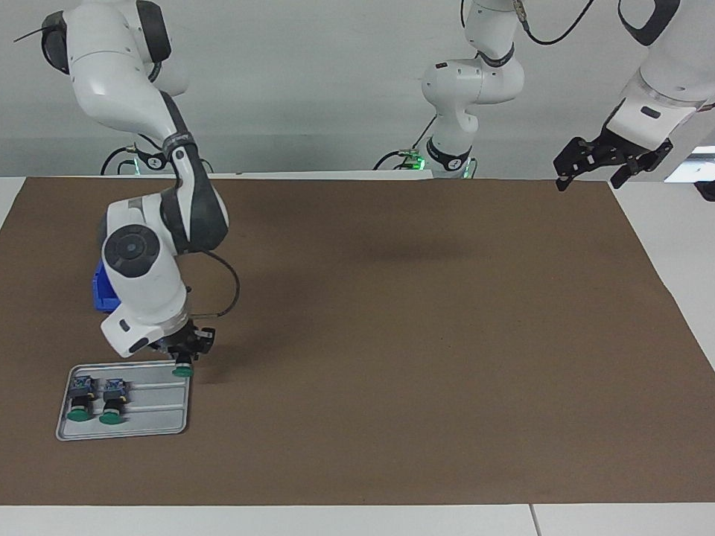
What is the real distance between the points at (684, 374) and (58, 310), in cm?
132.0
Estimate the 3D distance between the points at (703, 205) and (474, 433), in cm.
96.8
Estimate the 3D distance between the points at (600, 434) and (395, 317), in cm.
43.5
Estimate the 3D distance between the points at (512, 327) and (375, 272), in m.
0.32
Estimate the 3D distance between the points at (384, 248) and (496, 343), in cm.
32.9
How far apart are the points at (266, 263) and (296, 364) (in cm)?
26.5
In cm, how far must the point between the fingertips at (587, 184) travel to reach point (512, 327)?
35.3
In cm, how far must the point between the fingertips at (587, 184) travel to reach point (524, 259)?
36.4
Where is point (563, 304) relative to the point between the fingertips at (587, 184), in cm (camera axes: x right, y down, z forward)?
11.6, 21.7, 27.1
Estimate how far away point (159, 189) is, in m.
1.35
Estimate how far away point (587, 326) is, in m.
0.99
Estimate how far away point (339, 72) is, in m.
1.67
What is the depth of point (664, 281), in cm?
106.9
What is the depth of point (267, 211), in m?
1.17
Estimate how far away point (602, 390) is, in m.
0.91
